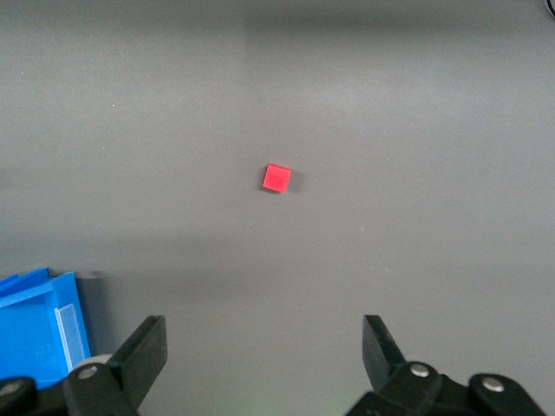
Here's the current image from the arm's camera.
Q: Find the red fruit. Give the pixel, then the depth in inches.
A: Not in this picture
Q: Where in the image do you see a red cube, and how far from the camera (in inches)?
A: (x=277, y=178), 21.3 in
